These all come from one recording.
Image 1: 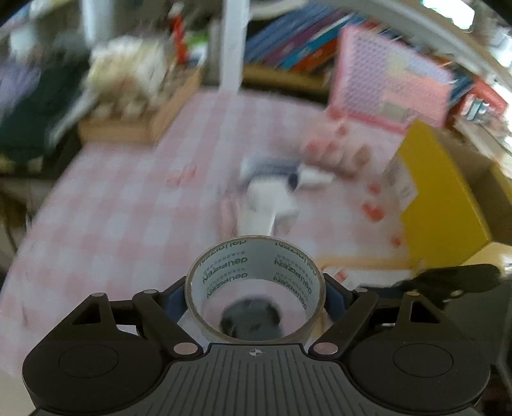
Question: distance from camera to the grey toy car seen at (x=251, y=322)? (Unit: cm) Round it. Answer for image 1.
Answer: Around 16 centimeters

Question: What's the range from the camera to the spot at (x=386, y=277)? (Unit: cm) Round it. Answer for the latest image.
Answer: Around 24 centimeters

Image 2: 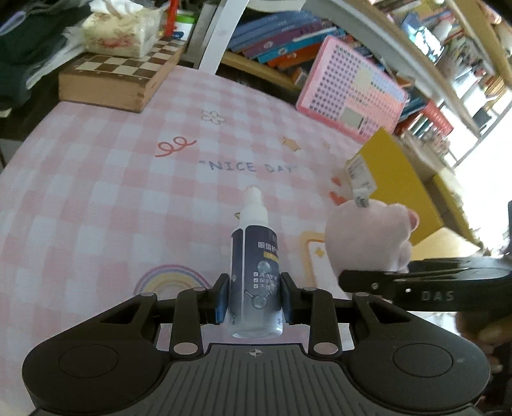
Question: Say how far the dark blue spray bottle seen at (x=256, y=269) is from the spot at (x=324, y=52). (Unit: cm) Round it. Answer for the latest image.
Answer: Around 54 centimeters

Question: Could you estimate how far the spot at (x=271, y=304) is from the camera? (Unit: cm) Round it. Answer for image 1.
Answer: Around 17 centimeters

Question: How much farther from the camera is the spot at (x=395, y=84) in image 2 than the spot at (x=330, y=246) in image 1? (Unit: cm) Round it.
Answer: 25 centimeters

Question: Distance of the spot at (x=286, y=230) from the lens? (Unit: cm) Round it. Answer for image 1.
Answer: Around 26 centimeters

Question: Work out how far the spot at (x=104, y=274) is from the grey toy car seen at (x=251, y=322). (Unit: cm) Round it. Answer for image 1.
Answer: Around 16 centimeters

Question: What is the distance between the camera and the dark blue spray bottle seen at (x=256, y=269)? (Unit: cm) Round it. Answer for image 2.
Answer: Around 13 centimeters

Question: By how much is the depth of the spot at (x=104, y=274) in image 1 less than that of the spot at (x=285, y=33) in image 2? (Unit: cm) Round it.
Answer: 24 centimeters

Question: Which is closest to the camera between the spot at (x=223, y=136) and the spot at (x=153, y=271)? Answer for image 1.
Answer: The spot at (x=153, y=271)

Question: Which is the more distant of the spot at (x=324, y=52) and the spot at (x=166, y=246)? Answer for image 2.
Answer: The spot at (x=324, y=52)

